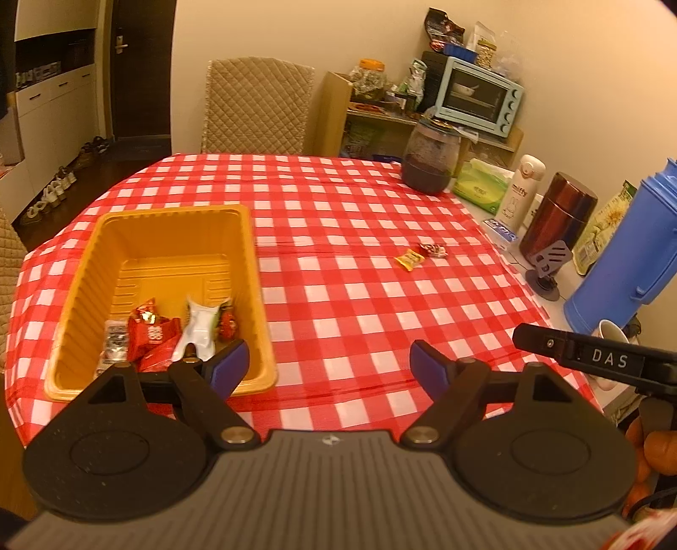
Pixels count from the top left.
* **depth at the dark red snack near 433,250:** 51.0 cm
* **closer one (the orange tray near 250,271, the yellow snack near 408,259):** The orange tray
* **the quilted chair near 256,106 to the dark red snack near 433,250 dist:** 100.2 cm
